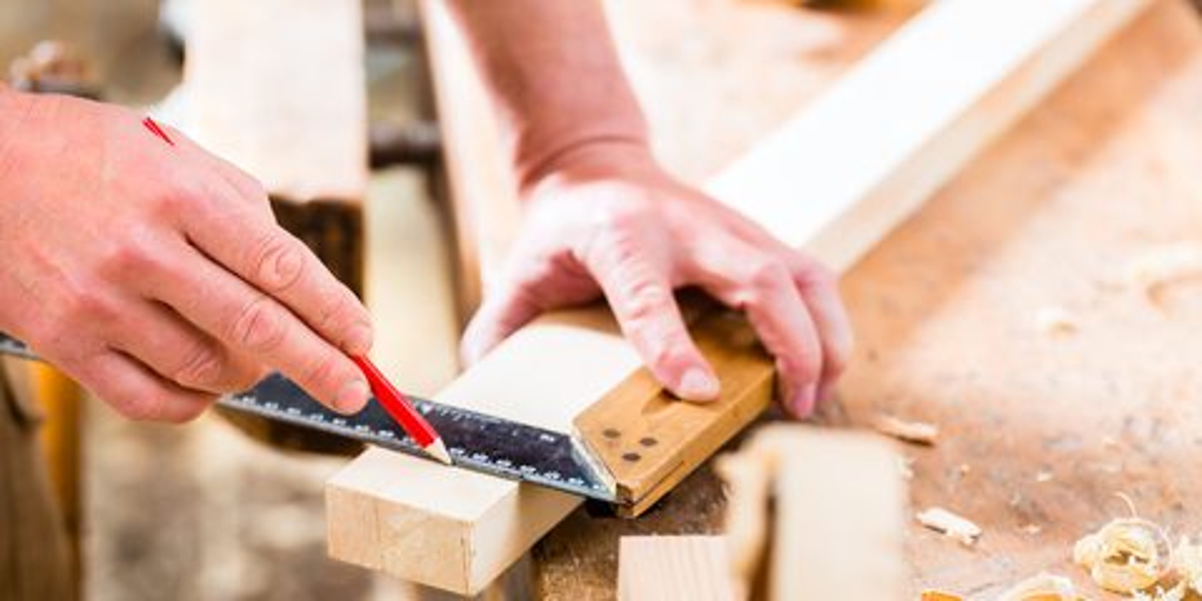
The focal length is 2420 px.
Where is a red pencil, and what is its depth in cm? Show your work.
Position in the image: (376, 379)
Endpoints: (146, 118), (449, 464)
Apparent size = sqrt((449 - 146)^2 + (464 - 118)^2) = 460 px
Actual size: about 16.7 cm
Depth = focal length * actual size / apparent size = 2420 * 16.7 / 460 = 87.9 cm
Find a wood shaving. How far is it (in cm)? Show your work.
Position in the image: (1125, 554)
Endpoints: (1073, 559), (1165, 552)
Apparent size = sqrt((1165 - 1073)^2 + (559 - 552)^2) = 92 px
Actual size: about 3.4 cm
Depth = focal length * actual size / apparent size = 2420 * 3.4 / 92 = 89.4 cm
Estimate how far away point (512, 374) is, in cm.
95.0
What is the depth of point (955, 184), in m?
1.206
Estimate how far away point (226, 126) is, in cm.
116.6
